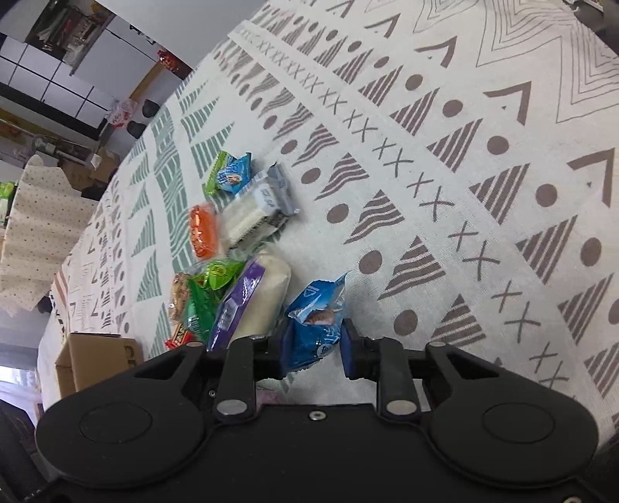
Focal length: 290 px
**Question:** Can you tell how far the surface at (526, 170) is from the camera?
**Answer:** 144 mm.

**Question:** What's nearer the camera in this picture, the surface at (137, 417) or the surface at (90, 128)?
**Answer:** The surface at (137, 417).

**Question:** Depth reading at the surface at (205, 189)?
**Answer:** 287 mm.

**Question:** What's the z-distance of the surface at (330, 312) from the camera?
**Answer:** 133 mm.

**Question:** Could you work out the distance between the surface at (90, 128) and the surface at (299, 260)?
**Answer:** 3570 mm.

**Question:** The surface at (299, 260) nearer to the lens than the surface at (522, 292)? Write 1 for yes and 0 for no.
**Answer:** 0

